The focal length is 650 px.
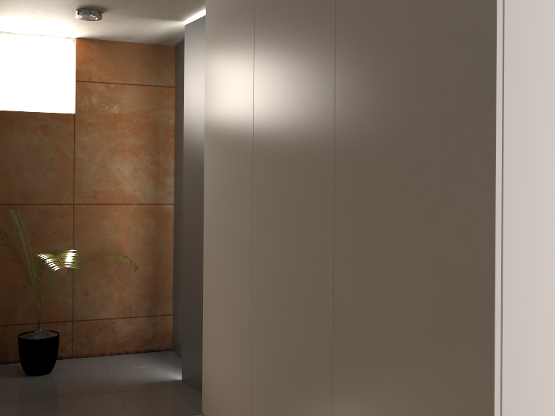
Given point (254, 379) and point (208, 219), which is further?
point (208, 219)

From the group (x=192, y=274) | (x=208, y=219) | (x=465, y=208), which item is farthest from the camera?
(x=192, y=274)

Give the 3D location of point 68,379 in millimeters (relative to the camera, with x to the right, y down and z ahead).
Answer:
(-1468, 1204, 4515)

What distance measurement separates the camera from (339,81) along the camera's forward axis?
2.25 metres

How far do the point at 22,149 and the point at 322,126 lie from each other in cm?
326

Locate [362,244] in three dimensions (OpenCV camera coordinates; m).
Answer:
(0.27, 0.12, 2.11)

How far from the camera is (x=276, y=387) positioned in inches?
109

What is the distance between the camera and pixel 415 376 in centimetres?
186

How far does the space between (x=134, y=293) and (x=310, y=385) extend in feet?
9.96

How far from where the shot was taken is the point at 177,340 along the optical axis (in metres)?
5.19

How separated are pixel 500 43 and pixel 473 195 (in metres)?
0.37

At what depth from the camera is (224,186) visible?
3408mm

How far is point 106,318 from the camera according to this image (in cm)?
514

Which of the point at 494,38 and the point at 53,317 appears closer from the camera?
the point at 494,38

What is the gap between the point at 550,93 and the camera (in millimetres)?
1610

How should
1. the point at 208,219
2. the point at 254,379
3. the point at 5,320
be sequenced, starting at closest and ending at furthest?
the point at 254,379 → the point at 208,219 → the point at 5,320

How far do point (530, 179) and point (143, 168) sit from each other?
4005 mm

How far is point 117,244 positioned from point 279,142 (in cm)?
280

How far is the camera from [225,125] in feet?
11.1

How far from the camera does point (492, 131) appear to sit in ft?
5.10

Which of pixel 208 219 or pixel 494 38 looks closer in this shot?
pixel 494 38

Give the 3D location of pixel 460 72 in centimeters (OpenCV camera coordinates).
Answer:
(47, -35, 166)

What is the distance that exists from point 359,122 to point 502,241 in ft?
2.34
